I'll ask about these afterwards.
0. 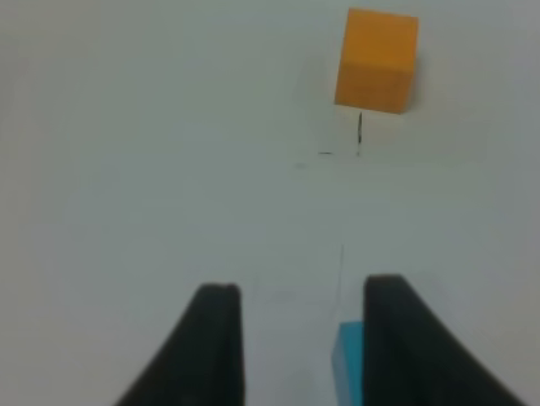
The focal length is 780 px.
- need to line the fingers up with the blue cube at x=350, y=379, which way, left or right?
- Right
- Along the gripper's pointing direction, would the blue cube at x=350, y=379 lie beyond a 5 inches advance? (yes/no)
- Yes
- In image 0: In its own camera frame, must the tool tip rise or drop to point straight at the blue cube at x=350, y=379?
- Down
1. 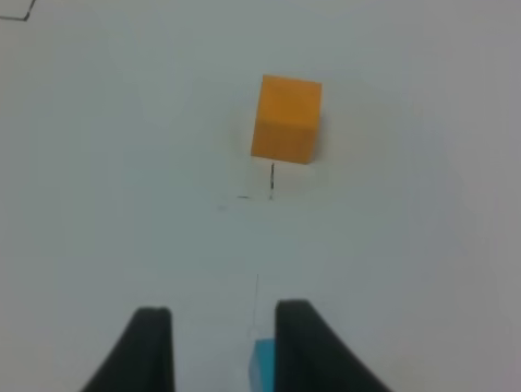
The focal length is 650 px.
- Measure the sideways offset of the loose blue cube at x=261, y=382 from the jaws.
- 1.2 inches right
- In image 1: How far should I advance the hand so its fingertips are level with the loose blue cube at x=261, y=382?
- Approx. 6.6 inches
